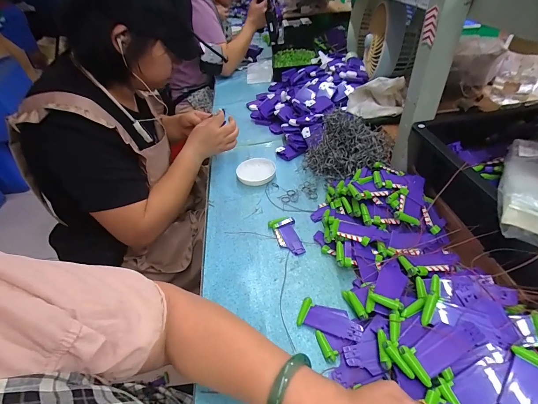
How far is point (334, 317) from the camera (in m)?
0.399
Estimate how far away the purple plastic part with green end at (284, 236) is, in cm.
53.8
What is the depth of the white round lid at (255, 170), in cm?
68.7
